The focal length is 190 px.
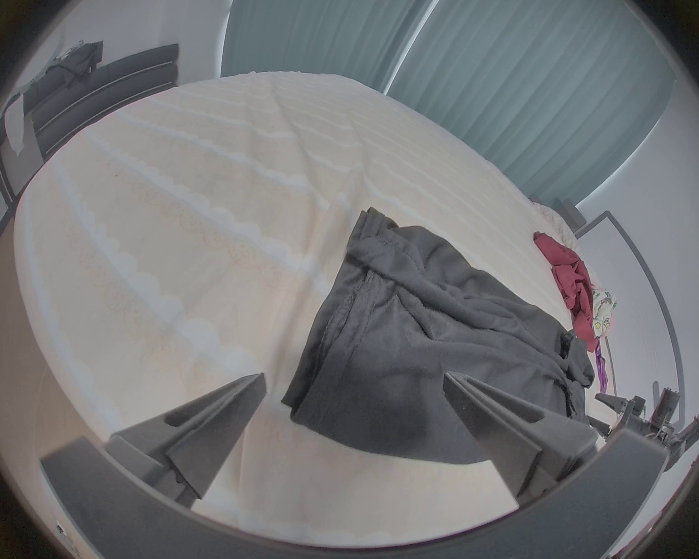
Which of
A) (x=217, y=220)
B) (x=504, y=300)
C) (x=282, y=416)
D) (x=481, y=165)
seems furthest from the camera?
(x=481, y=165)

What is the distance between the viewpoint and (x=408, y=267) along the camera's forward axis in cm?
15.6

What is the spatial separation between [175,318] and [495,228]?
0.490 meters

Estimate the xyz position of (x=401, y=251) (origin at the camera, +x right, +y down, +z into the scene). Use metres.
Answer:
(0.045, -0.024, 0.164)

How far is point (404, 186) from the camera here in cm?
26.4

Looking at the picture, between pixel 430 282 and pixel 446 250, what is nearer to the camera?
pixel 430 282

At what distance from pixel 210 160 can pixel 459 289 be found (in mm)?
289

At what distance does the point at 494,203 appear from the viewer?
0.436m

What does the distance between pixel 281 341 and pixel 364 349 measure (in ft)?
0.163

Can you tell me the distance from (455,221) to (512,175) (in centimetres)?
160.9

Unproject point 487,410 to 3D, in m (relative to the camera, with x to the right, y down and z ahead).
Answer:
(0.047, 0.045, 0.050)

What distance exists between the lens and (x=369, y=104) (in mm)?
520

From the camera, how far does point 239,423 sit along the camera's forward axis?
0.207 ft

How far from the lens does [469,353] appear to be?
14.1 cm

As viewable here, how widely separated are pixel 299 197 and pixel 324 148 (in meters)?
0.129

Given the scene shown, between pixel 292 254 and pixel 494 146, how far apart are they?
1732 millimetres

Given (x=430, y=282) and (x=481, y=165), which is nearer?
(x=430, y=282)

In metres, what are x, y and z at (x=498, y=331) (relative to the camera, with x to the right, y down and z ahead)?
(0.154, 0.054, 0.167)

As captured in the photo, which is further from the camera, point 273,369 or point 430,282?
point 430,282

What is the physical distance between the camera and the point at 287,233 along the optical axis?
14.8 centimetres

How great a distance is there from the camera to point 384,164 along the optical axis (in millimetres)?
279

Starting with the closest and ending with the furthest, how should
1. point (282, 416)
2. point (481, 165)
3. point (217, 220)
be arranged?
1. point (282, 416)
2. point (217, 220)
3. point (481, 165)

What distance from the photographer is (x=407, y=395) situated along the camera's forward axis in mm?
108
